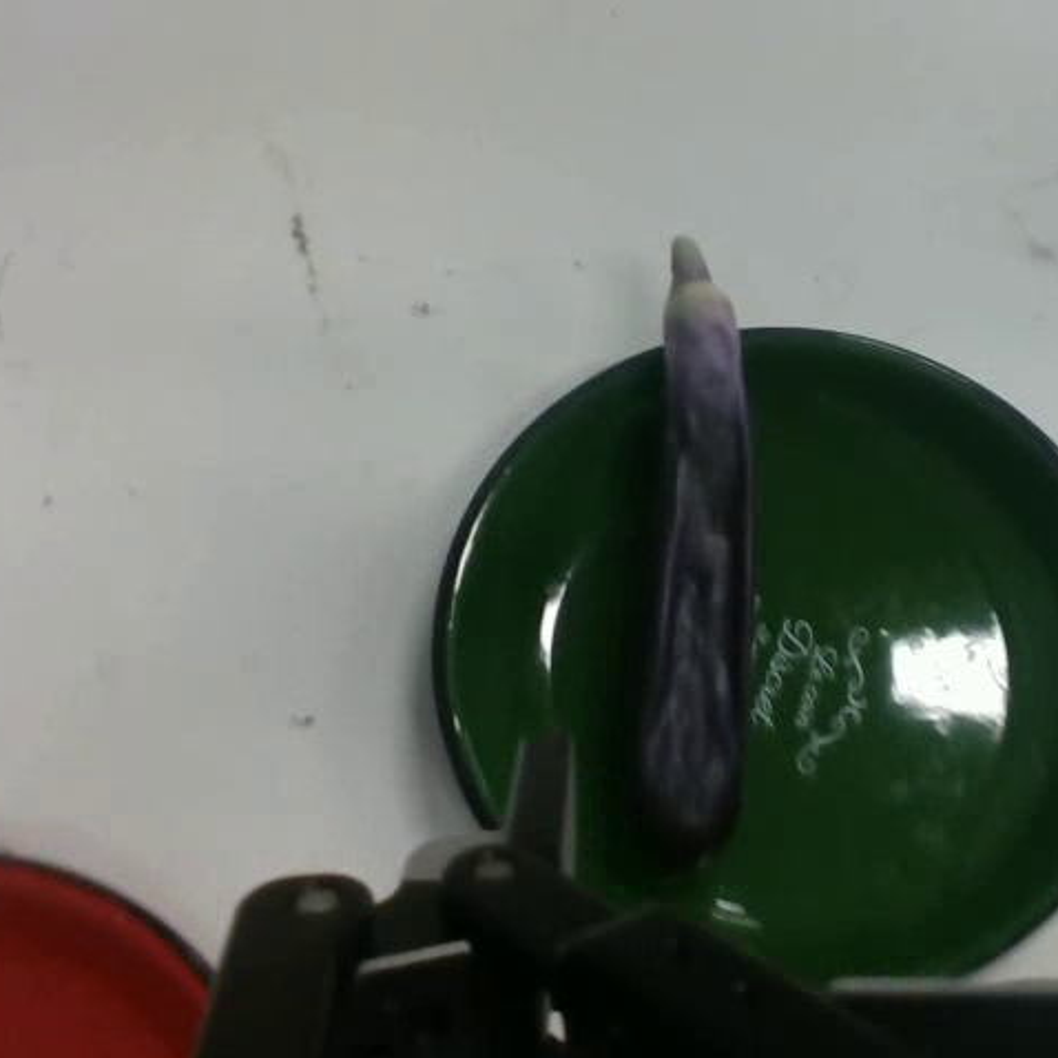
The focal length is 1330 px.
What width must the gripper clear to close on the eggplant @ [700, 576]?
~2.7 cm.
The eggplant @ [700, 576]: how long?
~17.8 cm.
depth from camera for the green plate @ [999, 510]
~45.4 cm.
Not the pixel distance, the real one: how far is the eggplant @ [700, 576] from the green plate @ [999, 510]?
~11.4 cm.
Find the distance between the eggplant @ [700, 576] and the camera.
~41.0 cm.
